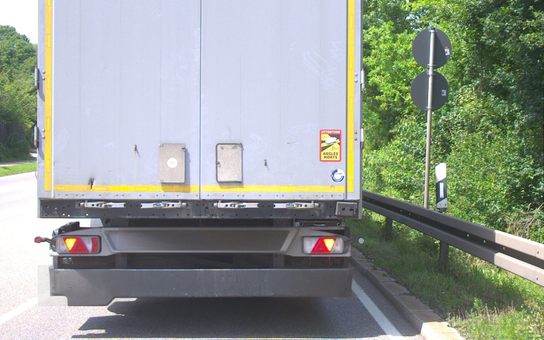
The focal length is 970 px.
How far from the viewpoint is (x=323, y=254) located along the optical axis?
7.71m

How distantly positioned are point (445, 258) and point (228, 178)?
13.5 ft

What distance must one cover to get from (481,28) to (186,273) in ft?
32.0

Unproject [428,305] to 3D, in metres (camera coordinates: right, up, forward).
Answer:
(1.47, -1.28, 9.02)

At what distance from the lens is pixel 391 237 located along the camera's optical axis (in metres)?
15.0

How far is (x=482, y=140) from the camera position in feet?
65.1

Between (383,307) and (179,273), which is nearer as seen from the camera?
(179,273)

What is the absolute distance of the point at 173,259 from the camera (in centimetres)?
834

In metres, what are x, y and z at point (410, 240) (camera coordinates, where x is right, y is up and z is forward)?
(2.16, -1.12, 14.92)

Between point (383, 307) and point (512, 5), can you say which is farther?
point (512, 5)

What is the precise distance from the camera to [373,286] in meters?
11.0

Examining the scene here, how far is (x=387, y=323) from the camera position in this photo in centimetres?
870

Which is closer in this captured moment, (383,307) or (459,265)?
(383,307)

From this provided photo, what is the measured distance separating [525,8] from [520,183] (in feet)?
9.85

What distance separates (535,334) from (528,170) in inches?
333

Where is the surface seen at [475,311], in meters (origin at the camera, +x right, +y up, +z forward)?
(1.84, -1.29, 8.72)

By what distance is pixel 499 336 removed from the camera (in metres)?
7.33

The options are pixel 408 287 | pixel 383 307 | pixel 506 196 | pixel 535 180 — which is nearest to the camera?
pixel 383 307

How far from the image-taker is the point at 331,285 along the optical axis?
7671 mm

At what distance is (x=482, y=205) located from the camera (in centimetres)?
1514

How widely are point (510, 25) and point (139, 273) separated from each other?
8256 mm

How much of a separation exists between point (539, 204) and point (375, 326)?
812 centimetres

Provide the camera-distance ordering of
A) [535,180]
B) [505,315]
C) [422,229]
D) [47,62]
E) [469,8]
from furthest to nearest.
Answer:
[469,8]
[535,180]
[422,229]
[505,315]
[47,62]
